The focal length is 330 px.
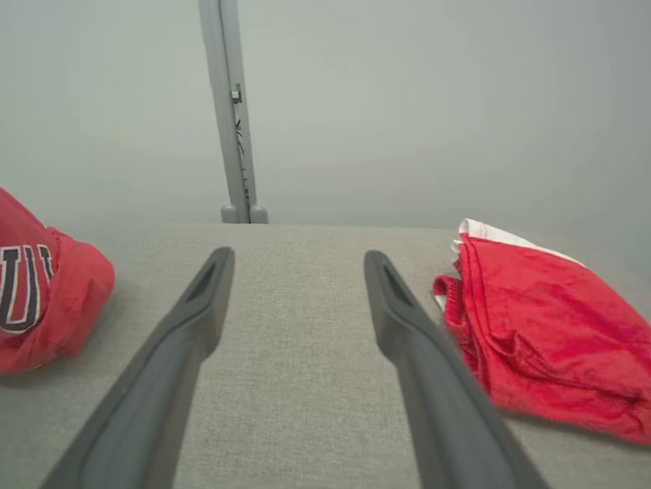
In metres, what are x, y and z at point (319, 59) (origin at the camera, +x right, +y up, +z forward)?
(-0.011, 0.329, 0.576)

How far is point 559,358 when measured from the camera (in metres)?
0.227

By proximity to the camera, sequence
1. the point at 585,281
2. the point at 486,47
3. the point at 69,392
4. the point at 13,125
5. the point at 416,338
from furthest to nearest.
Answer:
the point at 13,125 → the point at 486,47 → the point at 585,281 → the point at 69,392 → the point at 416,338

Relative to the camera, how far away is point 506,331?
24.4 cm

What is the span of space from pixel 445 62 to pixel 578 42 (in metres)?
0.211

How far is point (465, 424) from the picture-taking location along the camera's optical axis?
0.060m

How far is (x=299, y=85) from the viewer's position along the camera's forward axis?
1.975ft

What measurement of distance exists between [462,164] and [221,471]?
0.654 meters

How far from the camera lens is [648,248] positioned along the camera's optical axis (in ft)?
2.468

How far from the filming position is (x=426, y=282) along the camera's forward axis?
1.117 ft

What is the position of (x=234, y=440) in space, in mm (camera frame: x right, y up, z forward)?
(-58, -125, 205)

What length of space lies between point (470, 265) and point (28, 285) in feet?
1.067

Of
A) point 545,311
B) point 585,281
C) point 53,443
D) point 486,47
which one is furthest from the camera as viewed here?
point 486,47

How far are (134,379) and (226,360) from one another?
0.206m

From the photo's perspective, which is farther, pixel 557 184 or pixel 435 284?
pixel 557 184

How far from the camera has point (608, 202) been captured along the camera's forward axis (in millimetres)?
695

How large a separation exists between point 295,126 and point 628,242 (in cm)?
77.0

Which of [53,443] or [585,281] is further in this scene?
[585,281]

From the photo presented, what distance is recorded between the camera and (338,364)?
0.252 metres

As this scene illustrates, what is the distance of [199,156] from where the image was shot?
2.256 feet

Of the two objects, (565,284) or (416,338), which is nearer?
(416,338)

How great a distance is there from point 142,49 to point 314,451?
702 mm

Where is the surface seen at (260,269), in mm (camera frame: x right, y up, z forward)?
(-71, -27, 351)
